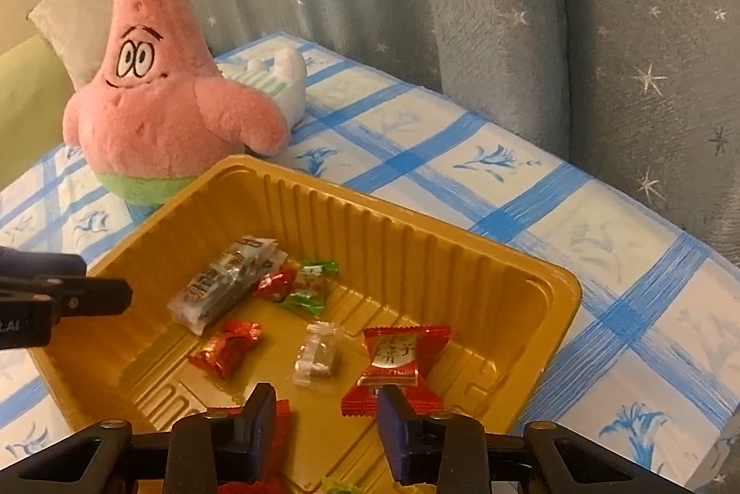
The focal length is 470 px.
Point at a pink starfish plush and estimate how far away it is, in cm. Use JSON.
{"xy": [158, 115], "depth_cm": 34.0}
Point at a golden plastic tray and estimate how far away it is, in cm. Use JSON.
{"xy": [408, 266], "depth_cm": 26.9}
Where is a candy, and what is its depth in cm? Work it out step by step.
Pixel: (224, 348)
Opposite edges: (205, 370), (252, 323)
Apparent size = sqrt((252 - 205)**2 + (370 - 323)**2) = 66 px
Actual size ~ 4.4 cm
Depth = focal length * actual size / apparent size = 470 * 4.4 / 66 = 31.3 cm
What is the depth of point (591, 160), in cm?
42.7
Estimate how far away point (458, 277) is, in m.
0.245
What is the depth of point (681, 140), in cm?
30.5
